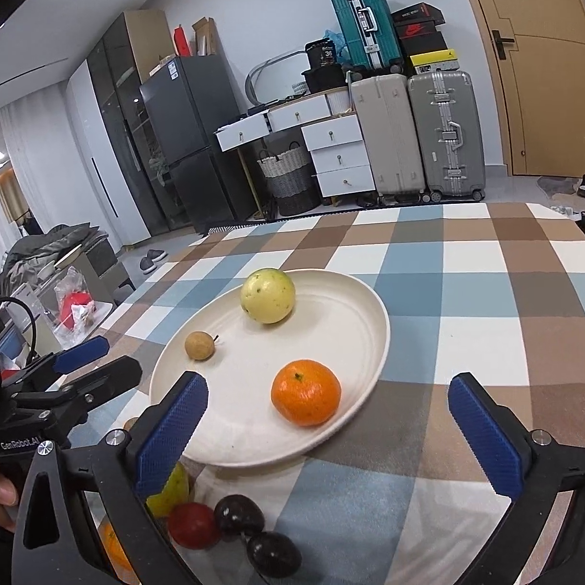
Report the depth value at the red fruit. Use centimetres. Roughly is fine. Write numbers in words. twelve centimetres
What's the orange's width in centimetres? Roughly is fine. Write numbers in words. four centimetres
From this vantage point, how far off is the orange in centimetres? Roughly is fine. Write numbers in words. seventeen centimetres
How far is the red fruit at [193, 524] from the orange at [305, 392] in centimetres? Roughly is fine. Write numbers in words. eleven centimetres
